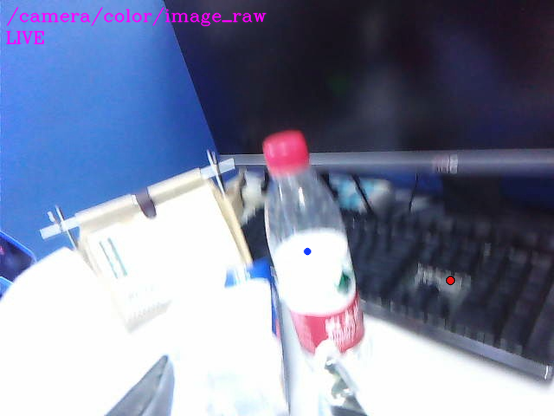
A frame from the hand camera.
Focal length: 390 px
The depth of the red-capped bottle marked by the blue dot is 29.7 cm.
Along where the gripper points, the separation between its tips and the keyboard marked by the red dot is 23.2 cm.
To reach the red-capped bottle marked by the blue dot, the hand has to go right.
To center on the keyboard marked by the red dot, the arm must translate right.
